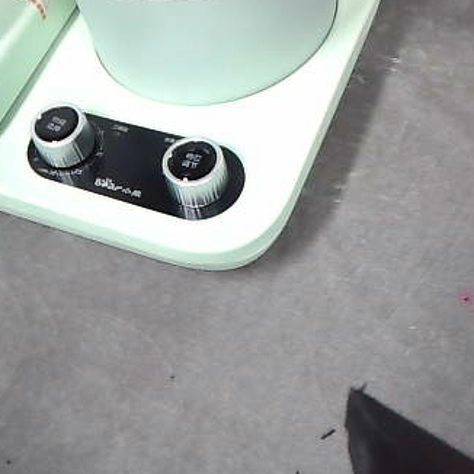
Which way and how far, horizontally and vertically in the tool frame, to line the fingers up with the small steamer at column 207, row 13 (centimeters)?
2.6 right, 6.7 up
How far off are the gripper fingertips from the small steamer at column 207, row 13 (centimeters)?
25.3
